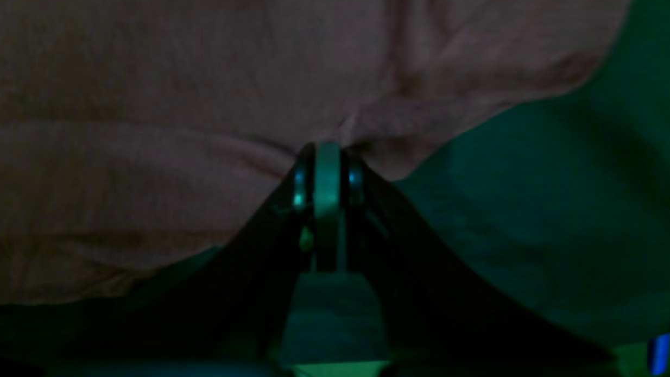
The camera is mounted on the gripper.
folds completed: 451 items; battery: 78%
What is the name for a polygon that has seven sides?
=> A heptagon
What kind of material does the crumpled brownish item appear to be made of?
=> It seems to be made of soft, thin fabric.
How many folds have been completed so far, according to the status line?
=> 451 items have been folded so far.
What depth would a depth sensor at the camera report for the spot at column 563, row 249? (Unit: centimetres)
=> Around 17.2 cm.
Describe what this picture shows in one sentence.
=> A dark gripper reaches in from the bottom of a dim view towards a wrinkled brownish piece of fabric lying on a green surface.
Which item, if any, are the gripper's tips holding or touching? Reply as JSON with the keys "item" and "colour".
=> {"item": "fabric", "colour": "brownish"}
